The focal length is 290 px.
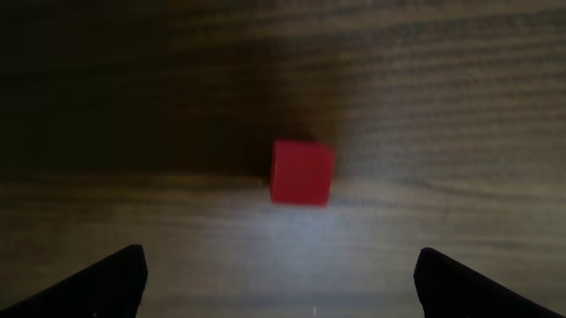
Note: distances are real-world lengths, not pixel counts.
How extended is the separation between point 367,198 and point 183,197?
0.10 m

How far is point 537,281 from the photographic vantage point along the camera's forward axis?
18.1cm

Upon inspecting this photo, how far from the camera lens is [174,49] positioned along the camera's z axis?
13.9 centimetres

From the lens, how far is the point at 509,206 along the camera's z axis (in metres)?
0.17

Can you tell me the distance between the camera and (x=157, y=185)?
0.499 feet

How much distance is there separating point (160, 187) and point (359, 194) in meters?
0.11

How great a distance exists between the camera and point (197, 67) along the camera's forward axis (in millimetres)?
141

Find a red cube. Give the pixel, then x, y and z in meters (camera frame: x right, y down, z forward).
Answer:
(302,172), at (0.011, 0.006, 0.130)

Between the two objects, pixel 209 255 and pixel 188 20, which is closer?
pixel 188 20

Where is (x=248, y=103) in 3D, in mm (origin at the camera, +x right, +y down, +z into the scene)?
(-15, -29, 146)

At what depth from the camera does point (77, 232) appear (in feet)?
0.51

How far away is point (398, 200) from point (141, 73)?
0.15 m

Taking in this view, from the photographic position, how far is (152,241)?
159 mm

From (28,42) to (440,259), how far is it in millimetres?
192

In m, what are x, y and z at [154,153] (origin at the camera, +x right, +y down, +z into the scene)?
(-0.064, -0.003, 0.148)

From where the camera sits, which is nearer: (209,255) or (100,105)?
(100,105)

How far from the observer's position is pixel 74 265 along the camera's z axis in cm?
15.8
